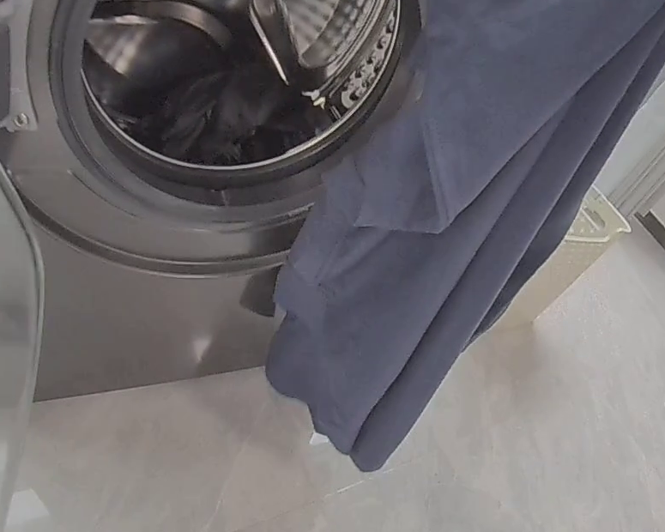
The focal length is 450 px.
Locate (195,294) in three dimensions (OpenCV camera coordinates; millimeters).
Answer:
(-158, 30, 519)

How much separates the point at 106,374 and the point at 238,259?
241mm

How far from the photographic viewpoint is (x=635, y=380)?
41.51 inches

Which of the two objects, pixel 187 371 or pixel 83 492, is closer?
pixel 83 492

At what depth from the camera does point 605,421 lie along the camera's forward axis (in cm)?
88.8

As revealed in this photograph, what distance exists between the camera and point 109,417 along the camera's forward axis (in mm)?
575

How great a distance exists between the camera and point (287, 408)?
2.221 feet

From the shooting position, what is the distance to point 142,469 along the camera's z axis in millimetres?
541

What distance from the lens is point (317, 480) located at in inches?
23.81

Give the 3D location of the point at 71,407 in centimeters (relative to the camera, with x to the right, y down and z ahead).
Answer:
(-36.1, 17.6, 56.7)

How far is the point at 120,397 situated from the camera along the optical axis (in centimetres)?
60.0

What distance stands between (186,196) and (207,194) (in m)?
0.030

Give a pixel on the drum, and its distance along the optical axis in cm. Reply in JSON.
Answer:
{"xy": [212, 106], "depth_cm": 53.4}

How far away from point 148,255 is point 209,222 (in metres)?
0.070

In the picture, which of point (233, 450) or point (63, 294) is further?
point (233, 450)

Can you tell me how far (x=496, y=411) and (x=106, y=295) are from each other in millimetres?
702

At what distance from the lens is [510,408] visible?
32.45 inches

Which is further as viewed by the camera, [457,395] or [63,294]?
[457,395]
